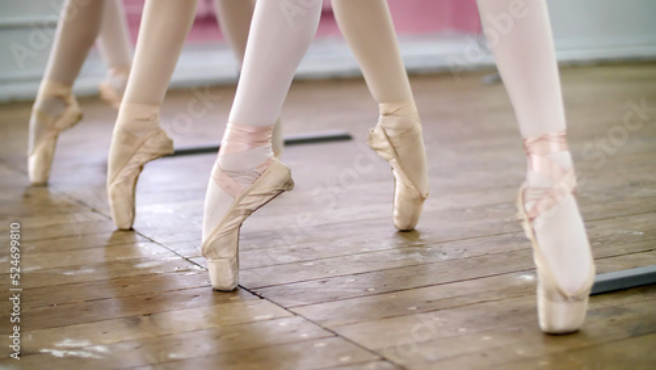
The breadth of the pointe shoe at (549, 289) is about 0.07 m.
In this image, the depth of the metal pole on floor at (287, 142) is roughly 3.05 m.
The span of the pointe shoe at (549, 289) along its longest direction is 0.23 m.
